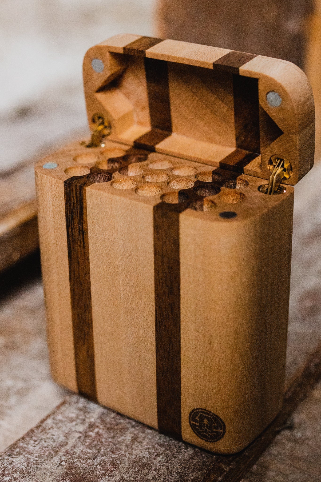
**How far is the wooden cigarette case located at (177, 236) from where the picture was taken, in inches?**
Approx. 10.0 inches.

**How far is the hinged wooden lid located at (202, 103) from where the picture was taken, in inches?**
Approx. 11.4 inches.

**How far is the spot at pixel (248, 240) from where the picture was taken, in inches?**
Approx. 9.8 inches.

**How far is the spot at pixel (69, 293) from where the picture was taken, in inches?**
Approx. 11.5 inches.

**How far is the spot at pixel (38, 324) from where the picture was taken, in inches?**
Approx. 14.7 inches.

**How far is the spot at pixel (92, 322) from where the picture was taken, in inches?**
Approx. 11.5 inches.

